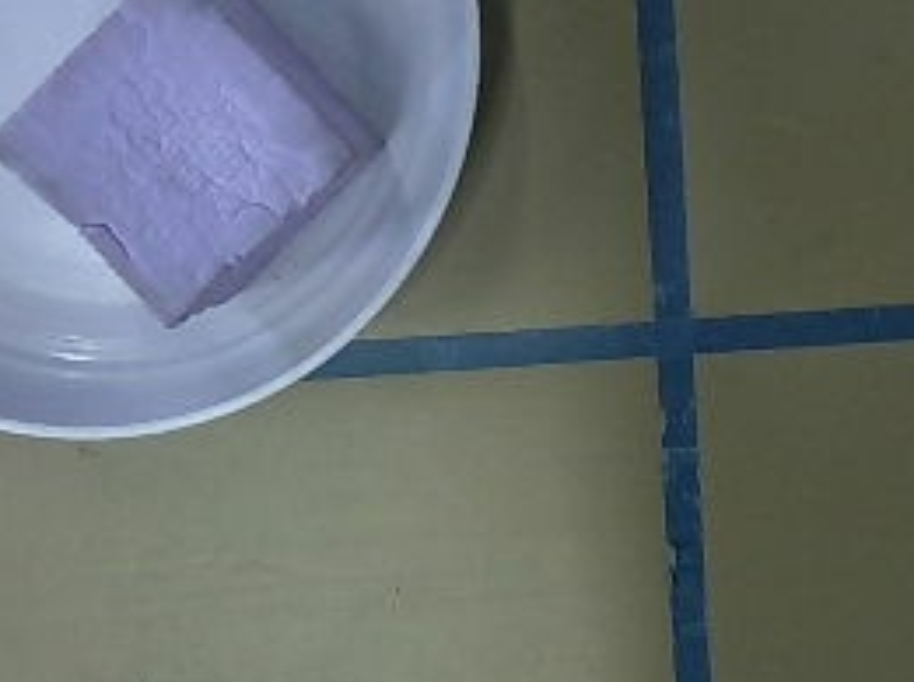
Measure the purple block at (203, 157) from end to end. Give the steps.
True span ≈ 6.1 cm
Edges: (84, 40), (286, 239)
Span in pixels = √((286 − 84)² + (239 − 40)²) = 284 px
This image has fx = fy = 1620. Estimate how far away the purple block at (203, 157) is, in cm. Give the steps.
Distance from the camera = focal length × true span ÷ span in pixels = 1620 × 6.1 ÷ 284 = 34.8 cm
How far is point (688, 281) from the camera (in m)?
0.426
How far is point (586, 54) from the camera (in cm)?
41.6
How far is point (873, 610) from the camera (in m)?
0.440
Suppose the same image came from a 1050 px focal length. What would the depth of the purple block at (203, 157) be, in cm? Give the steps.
Distance from the camera = focal length × true span ÷ span in pixels = 1050 × 6.1 ÷ 284 = 22.6 cm
